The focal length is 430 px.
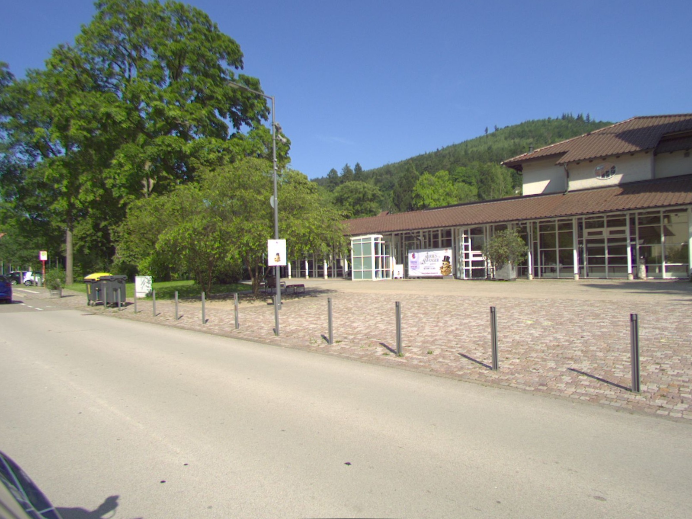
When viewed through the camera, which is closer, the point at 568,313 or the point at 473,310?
the point at 568,313

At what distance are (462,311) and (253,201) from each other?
8328 millimetres

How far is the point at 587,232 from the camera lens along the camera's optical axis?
22733 mm

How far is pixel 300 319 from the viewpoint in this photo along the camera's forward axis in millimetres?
12558

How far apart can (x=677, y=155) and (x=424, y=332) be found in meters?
23.4

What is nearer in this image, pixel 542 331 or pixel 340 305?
pixel 542 331

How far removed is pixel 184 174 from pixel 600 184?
25.2 metres

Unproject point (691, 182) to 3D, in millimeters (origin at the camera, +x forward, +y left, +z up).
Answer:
(21116, -17164, 3700)

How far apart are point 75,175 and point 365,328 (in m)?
30.7

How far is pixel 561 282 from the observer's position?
70.3ft

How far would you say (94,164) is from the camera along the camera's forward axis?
3717cm

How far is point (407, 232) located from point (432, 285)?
6330mm

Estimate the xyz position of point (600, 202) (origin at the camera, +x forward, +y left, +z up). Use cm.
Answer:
(2213, -1319, 286)

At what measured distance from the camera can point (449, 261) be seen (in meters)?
27.0

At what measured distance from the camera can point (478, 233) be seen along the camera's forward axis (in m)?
28.1

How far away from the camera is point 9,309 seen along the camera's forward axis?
20.5 meters

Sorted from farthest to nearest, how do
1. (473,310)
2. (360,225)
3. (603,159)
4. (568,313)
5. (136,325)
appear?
(360,225), (603,159), (136,325), (473,310), (568,313)

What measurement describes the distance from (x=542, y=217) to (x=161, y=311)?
18742 millimetres

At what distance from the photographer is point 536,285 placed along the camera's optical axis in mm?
20162

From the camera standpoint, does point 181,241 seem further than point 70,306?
No

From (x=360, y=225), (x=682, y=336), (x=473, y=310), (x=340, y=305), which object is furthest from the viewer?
(x=360, y=225)

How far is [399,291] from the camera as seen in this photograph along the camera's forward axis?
67.5ft

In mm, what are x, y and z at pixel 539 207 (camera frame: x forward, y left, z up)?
(24799, -11192, 2901)
